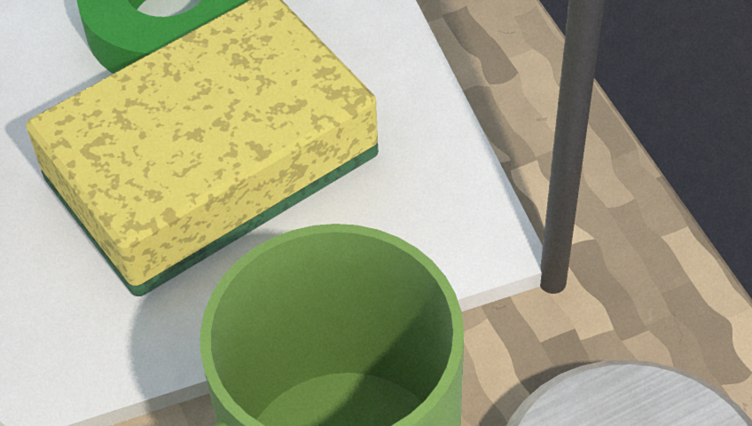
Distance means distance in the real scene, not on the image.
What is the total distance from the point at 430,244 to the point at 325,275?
8.0 centimetres

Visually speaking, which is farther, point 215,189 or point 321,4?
point 321,4

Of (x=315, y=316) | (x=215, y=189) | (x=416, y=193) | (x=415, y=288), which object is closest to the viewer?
(x=415, y=288)

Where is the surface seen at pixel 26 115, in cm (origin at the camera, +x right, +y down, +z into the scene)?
(-13.1, -3.6, 56.6)

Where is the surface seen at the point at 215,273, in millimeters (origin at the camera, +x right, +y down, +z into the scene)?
(-56, 21, 523)

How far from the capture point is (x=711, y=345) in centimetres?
51.0

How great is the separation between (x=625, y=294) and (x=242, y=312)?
0.148m

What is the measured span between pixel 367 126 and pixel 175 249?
0.081 metres

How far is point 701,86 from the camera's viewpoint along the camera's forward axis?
101.8 cm

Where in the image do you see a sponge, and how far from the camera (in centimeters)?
(204,140), 51.5 centimeters

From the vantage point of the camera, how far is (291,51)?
1.765 feet

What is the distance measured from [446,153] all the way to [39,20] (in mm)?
172

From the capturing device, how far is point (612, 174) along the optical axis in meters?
0.553

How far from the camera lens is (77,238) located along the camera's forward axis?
0.533 m

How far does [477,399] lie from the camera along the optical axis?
50.1cm

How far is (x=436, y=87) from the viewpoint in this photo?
0.569m

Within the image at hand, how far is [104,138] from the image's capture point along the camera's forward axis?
0.517 meters
